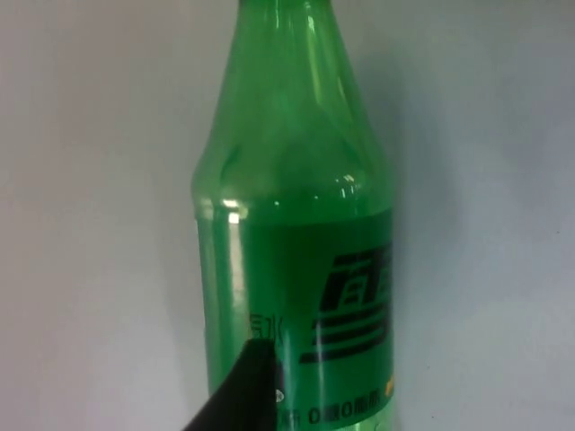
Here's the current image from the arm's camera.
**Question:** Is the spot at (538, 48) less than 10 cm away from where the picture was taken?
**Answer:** no

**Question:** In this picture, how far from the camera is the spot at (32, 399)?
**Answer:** around 21.9 cm

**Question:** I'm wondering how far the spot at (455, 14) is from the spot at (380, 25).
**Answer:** around 2.6 cm

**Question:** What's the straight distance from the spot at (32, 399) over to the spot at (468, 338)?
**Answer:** around 17.1 cm

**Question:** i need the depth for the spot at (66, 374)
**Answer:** around 21.7 cm

